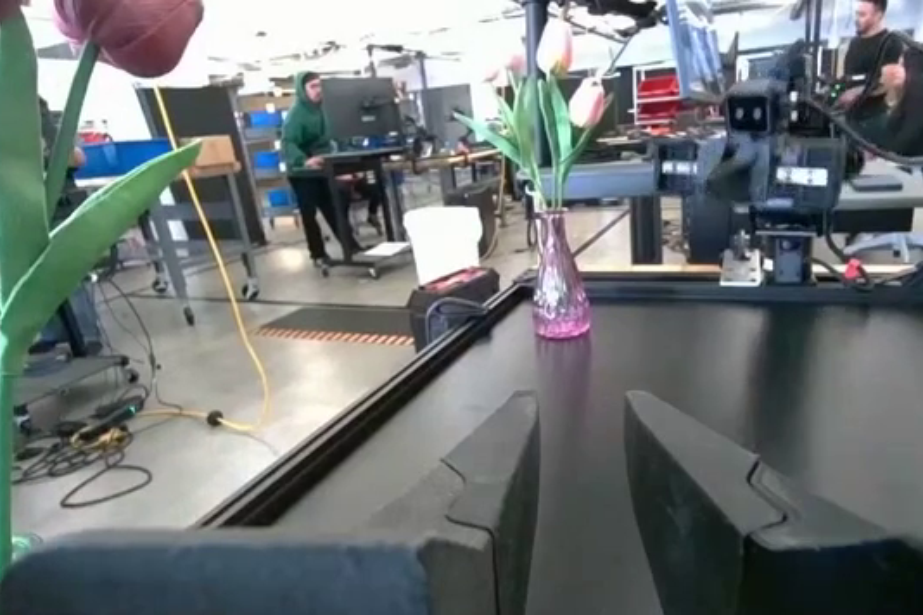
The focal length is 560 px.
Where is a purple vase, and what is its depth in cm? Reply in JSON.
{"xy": [559, 296], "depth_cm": 63.4}
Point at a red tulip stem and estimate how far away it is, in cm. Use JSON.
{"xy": [6, 275], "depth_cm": 16.9}
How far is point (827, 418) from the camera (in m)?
0.437
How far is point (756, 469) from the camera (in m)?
0.073
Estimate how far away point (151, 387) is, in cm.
268.6
